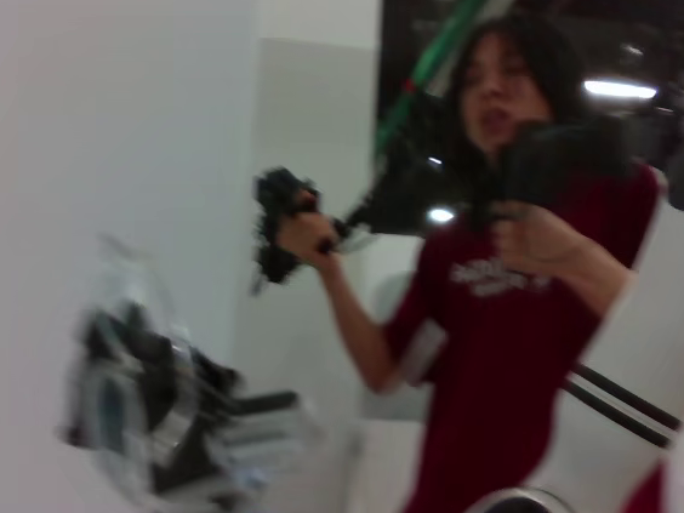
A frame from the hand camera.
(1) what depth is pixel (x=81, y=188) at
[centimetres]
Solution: Pixel (x=81, y=188) has a depth from the camera of 78.0 centimetres.
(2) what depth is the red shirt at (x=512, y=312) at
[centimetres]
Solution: The red shirt at (x=512, y=312) has a depth from the camera of 107.5 centimetres.
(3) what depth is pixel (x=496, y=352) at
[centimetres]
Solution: Pixel (x=496, y=352) has a depth from the camera of 108.1 centimetres.
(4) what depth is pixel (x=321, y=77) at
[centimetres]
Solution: Pixel (x=321, y=77) has a depth from the camera of 202.4 centimetres.
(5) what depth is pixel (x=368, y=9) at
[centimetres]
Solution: Pixel (x=368, y=9) has a depth from the camera of 210.5 centimetres.
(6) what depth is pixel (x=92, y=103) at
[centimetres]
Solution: Pixel (x=92, y=103) has a depth from the camera of 80.4 centimetres.
